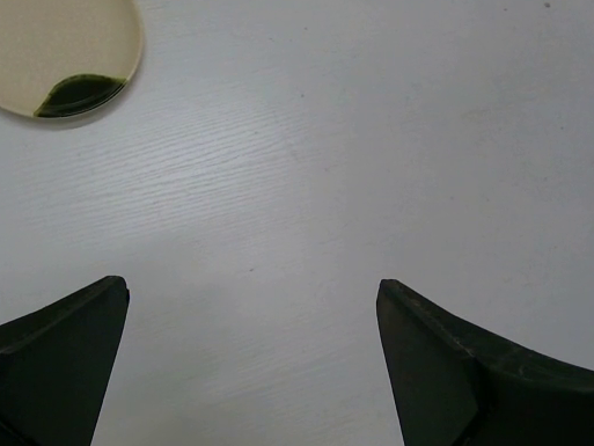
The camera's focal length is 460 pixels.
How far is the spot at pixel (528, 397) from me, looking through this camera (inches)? 2.5in
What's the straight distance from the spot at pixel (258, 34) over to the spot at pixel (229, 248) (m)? 0.201m
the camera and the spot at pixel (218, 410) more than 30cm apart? yes
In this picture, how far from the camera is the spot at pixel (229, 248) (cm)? 39.5cm
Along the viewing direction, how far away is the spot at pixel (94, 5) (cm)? 38.1cm
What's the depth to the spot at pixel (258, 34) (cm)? 42.6cm
